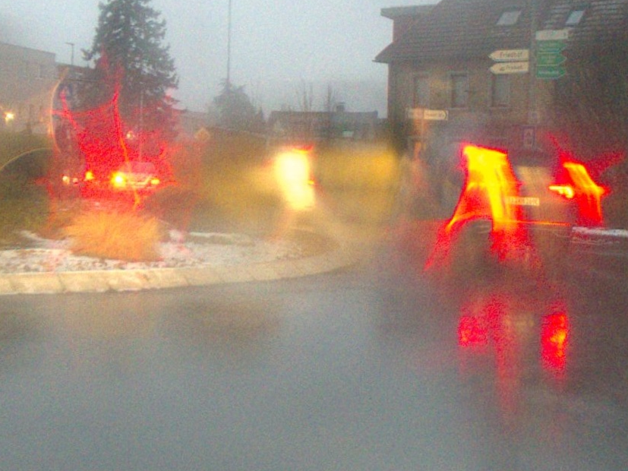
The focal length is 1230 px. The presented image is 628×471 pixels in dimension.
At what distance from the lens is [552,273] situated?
18.1 metres

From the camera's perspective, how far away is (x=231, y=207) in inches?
712

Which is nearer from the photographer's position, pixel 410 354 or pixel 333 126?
pixel 410 354

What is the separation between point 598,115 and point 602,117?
1.04 ft

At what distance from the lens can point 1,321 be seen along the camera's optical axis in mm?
12712

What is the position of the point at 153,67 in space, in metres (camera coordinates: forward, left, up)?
(78.23, 10.28, 10.30)

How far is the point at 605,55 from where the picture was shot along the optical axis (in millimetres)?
34178

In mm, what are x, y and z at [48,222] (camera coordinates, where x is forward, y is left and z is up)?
(14038, 3080, 128)

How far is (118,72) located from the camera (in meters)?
75.2

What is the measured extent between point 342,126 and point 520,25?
1808 cm

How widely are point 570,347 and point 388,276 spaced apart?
442 cm

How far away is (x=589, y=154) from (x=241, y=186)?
57.1 feet

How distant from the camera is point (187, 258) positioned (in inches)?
528

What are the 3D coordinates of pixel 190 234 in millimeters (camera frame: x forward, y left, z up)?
(15617, 1569, 9)

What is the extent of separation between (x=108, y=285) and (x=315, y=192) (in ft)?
54.3

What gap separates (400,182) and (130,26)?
4414 cm

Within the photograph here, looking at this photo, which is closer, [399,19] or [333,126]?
[333,126]

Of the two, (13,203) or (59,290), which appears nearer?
(59,290)

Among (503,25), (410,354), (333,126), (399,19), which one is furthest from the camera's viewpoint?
(399,19)

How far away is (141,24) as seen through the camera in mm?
76492

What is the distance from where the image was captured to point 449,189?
18.2 meters

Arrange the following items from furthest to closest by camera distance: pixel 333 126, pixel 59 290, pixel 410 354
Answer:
pixel 333 126 > pixel 59 290 > pixel 410 354

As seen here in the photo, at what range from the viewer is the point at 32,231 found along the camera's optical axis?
45.4 ft
